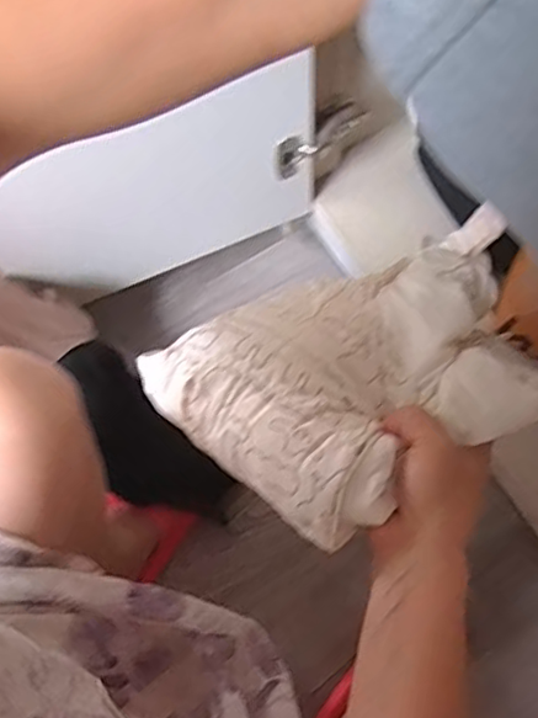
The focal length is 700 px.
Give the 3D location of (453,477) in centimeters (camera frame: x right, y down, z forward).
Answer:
(10.4, 6.7, 38.1)

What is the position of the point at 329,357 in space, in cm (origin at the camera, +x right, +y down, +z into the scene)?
(3.7, 0.2, 42.5)

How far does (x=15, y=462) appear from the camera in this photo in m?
0.47

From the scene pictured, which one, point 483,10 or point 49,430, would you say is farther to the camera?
point 49,430

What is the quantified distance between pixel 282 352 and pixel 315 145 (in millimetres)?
473

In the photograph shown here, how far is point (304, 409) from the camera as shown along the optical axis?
399mm

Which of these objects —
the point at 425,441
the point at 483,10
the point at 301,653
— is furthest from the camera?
the point at 301,653

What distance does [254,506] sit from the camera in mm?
860

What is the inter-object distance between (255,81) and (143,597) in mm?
490

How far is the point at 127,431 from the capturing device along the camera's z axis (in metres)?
1.00

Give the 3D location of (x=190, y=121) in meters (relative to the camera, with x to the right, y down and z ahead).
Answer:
(-0.072, -0.221, 0.738)

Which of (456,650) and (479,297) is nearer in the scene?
(456,650)

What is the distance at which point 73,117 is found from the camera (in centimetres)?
28.7

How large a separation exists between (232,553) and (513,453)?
361mm

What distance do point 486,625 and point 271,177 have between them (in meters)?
0.60

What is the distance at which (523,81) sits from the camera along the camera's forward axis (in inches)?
8.30

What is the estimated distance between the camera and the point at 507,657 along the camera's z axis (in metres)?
0.80

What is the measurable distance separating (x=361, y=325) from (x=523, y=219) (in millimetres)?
224

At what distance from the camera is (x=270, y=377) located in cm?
41.4

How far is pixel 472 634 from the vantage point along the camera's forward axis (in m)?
0.83

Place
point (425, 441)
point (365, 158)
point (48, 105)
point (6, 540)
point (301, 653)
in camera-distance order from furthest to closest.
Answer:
1. point (365, 158)
2. point (301, 653)
3. point (6, 540)
4. point (425, 441)
5. point (48, 105)

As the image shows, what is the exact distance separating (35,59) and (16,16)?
13 mm

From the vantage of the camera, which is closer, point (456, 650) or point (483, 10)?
point (483, 10)
